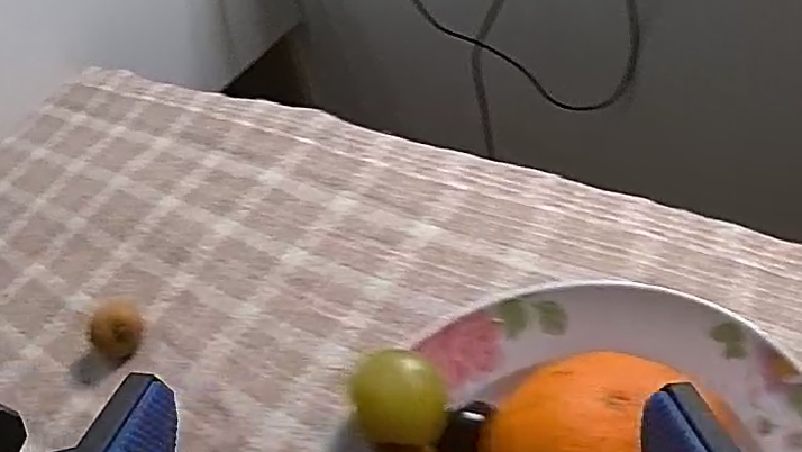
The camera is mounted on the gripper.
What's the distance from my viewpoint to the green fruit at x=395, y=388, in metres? approx. 0.207 m
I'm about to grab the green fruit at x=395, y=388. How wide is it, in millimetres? approx. 31 mm
